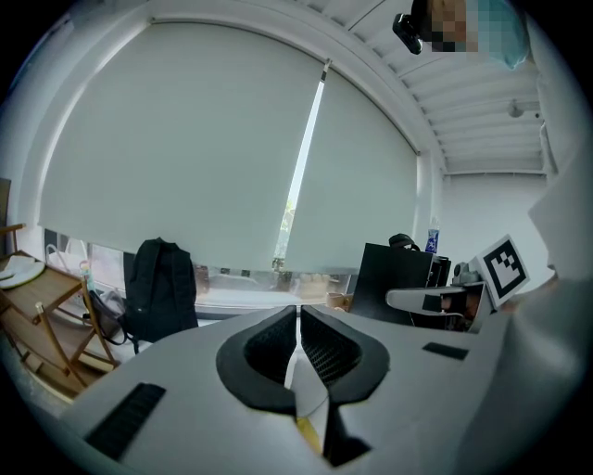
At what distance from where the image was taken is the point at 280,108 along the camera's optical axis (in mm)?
702

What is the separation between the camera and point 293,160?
31.20 inches

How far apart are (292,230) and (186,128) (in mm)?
820

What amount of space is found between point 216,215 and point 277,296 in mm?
926

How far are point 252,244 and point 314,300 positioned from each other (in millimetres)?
898

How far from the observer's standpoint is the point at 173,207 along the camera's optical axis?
1.773ft

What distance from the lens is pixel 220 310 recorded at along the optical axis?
2.555 feet

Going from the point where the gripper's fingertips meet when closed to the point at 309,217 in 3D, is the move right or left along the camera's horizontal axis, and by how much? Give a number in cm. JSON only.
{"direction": "right", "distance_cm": 5.8}

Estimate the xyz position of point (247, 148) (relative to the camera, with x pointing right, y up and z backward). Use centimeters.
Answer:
(-27.7, 47.9, -66.8)

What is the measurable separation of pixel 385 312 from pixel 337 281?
2.708 ft

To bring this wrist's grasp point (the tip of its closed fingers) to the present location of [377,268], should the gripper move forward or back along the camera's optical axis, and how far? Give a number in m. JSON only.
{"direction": "forward", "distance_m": 0.554}

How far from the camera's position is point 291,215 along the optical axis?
0.83m

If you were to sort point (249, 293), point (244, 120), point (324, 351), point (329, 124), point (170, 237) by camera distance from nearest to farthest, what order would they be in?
point (324, 351), point (170, 237), point (244, 120), point (329, 124), point (249, 293)

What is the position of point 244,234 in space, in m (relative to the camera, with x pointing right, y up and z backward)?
(-0.296, 0.010, -0.732)

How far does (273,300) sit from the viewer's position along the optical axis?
3.745 feet

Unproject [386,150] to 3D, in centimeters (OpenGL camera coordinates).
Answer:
(92.8, 89.7, -118.6)

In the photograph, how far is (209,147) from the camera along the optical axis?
57.8 cm

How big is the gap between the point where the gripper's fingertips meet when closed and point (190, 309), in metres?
0.71

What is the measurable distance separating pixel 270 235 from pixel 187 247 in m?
0.45

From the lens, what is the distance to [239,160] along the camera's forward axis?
0.66 metres

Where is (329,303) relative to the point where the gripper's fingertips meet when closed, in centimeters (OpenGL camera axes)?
(21.6, -43.5, -82.6)

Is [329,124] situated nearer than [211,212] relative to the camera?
No

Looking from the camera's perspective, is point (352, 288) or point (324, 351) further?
point (352, 288)

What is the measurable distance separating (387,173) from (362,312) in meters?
1.30

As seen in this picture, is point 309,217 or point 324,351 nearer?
point 324,351

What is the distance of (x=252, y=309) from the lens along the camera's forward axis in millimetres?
897

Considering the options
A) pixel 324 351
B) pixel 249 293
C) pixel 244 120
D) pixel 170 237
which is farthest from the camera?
pixel 249 293
